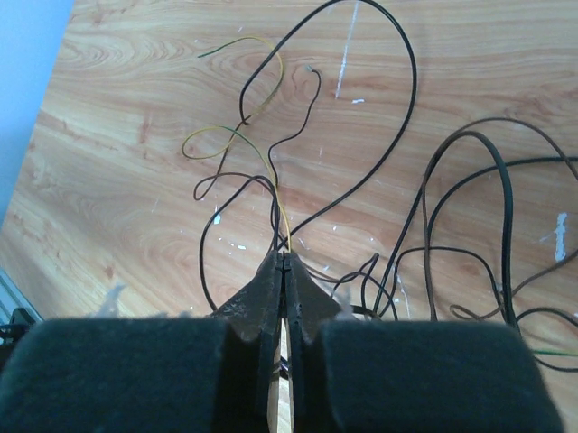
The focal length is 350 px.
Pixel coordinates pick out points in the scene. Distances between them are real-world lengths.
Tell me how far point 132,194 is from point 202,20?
212 mm

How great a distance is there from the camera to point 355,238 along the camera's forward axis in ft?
0.819

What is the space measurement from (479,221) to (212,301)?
221 millimetres

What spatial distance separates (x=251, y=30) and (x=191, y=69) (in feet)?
0.274

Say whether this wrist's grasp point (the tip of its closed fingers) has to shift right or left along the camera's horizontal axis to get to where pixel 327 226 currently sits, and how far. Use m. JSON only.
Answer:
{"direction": "right", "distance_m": 0.037}

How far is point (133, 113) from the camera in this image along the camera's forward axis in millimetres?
432

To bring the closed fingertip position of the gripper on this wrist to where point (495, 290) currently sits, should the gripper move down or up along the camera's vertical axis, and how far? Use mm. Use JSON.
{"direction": "down", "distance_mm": 24}

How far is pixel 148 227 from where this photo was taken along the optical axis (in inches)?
14.94

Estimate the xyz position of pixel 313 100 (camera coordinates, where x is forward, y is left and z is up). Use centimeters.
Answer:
(28.7, -2.2, 9.3)

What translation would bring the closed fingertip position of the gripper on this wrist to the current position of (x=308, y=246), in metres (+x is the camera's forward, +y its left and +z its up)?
(0.120, -0.023, -0.005)

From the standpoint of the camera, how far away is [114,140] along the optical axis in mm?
446

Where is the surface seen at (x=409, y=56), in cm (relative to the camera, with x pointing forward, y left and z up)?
(25.0, -8.8, 11.3)

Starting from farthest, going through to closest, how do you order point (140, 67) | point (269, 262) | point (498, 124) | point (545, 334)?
point (140, 67) > point (498, 124) > point (545, 334) > point (269, 262)

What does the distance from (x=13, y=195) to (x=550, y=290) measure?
74.1 centimetres

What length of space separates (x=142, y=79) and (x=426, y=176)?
36.9cm

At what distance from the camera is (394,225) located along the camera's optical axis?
236 mm

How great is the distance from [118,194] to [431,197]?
1.163 ft

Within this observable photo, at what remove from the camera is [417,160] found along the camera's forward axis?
0.770ft

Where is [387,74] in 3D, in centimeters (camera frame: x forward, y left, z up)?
(25.7, -7.4, 10.3)

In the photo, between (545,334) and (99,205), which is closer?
(545,334)

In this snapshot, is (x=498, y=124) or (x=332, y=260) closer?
(x=498, y=124)

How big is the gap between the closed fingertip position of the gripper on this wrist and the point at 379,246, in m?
0.114

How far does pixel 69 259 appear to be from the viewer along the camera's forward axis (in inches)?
18.10

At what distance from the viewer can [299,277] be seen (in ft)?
0.366

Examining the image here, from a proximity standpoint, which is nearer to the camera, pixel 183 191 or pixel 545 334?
pixel 545 334

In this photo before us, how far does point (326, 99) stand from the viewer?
0.924 ft

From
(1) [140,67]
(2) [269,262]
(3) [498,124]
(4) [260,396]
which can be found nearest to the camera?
(4) [260,396]
